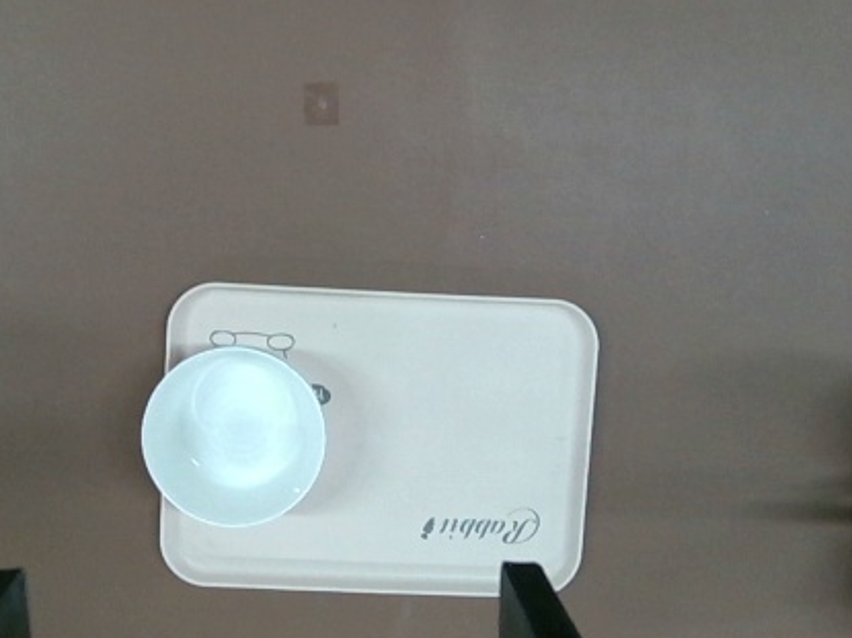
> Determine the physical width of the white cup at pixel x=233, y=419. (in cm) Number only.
11.9
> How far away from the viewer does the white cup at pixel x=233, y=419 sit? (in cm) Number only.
55.4
